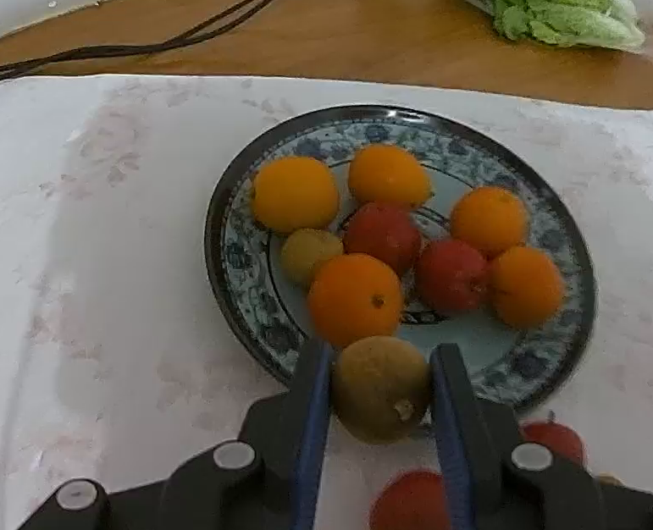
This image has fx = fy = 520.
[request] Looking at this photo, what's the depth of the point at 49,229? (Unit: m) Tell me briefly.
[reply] 0.215 m, roughly.
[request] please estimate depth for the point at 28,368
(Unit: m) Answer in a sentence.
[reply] The point at 28,368 sits about 0.177 m away.
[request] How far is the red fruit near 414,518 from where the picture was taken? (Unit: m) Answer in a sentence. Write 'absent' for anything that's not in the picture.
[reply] It's about 0.144 m away.
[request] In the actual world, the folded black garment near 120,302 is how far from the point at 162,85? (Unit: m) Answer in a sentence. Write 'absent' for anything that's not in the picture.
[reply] absent
